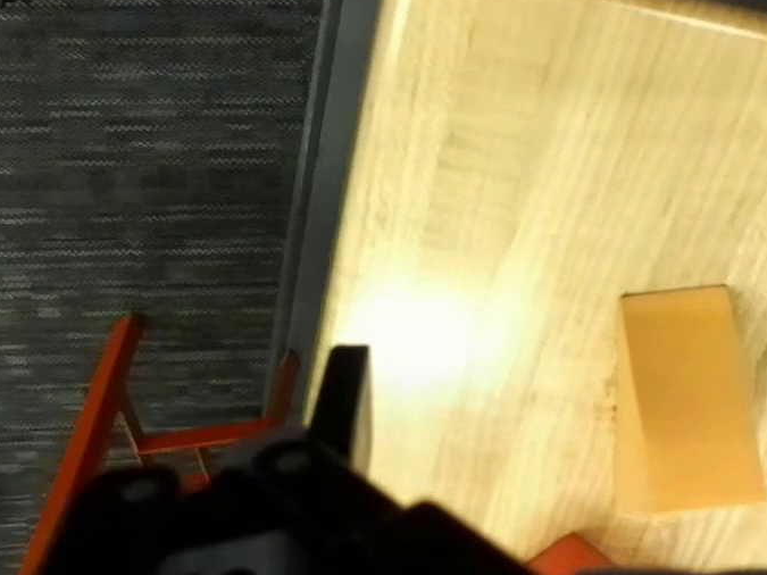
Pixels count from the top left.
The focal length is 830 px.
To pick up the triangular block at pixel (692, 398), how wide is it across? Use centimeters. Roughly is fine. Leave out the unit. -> 5
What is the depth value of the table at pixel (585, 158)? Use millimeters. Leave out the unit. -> 264
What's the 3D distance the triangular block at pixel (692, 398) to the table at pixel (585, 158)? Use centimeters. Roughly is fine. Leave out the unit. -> 9
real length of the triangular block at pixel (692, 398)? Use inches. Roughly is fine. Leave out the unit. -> 3
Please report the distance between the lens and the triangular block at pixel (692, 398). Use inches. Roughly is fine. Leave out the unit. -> 11
